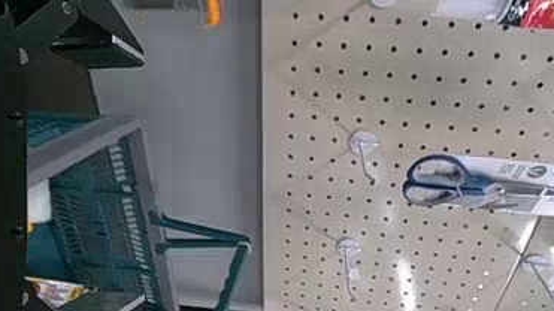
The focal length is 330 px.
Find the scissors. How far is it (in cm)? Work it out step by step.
Position in the image: (441, 183)
Edge pixels: (408, 179), (547, 185)
Span in pixels = sqrt((547 - 408)**2 + (185 - 179)**2) = 139 px
Actual span ~ 14.4 cm
Depth = focal length * actual span / span in pixels = 330 * 14.4 / 139 = 34.2 cm
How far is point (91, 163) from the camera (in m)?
0.365
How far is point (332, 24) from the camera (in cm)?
36.8
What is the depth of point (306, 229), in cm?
50.2
